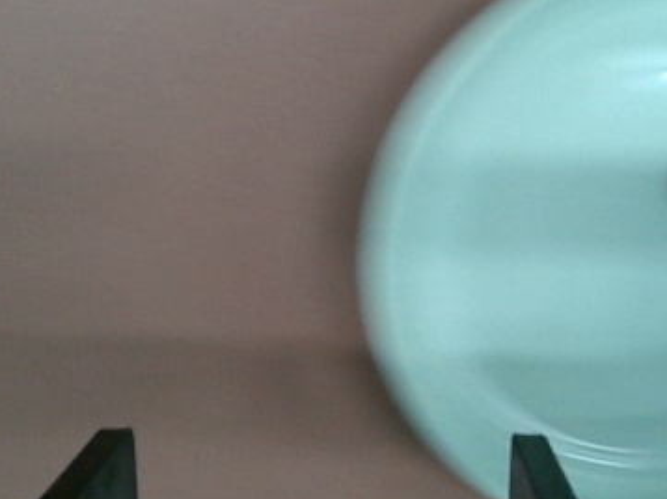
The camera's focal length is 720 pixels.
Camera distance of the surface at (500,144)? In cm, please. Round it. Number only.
23
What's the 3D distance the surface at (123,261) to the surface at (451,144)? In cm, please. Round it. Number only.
12
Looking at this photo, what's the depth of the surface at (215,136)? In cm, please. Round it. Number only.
25
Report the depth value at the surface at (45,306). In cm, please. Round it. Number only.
27
